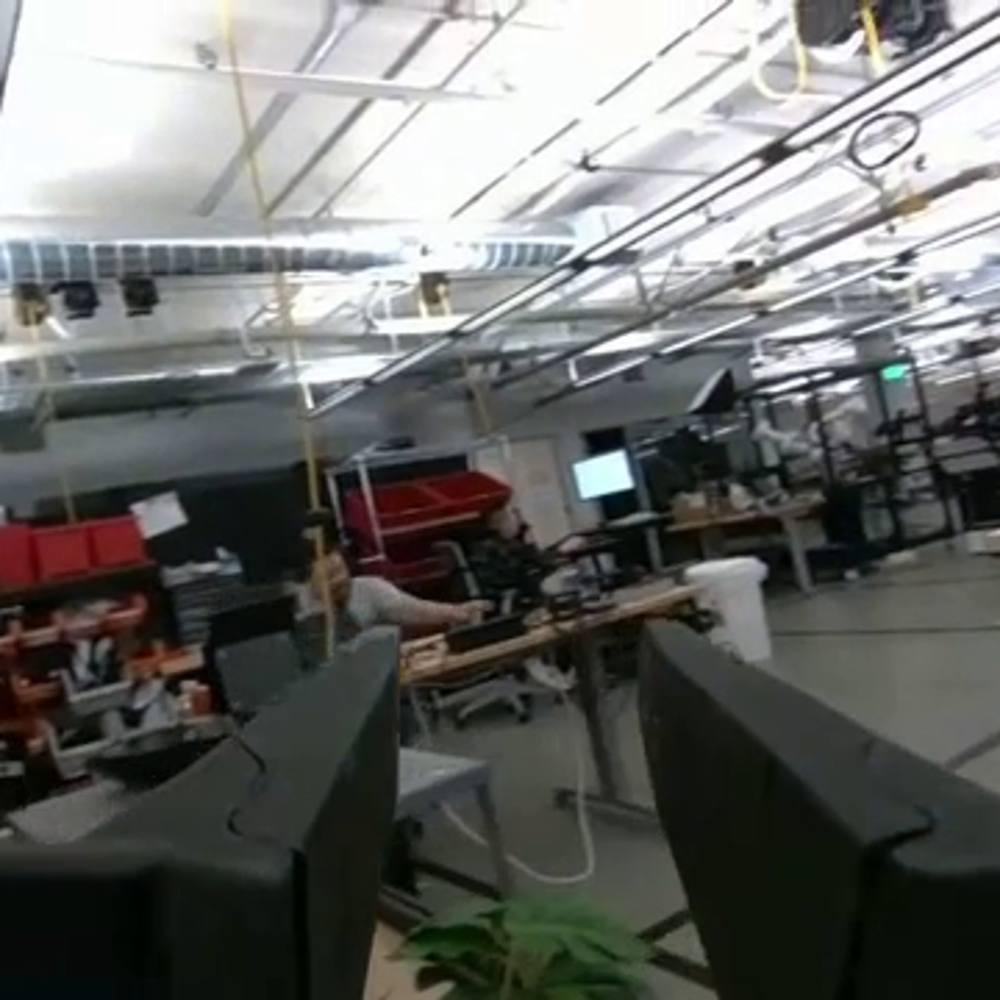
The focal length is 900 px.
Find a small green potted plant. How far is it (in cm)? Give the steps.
Location: (523, 948)
Opposite edges: (398, 950), (648, 950)
Span in the image = 648 - 398 = 250 px
Actual span ≈ 10.2 cm
Distance = focal length · actual span / span in the image = 900 · 10.2 / 250 = 36.7 cm
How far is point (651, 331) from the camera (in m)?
5.383
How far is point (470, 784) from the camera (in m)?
0.529
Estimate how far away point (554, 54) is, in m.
3.415
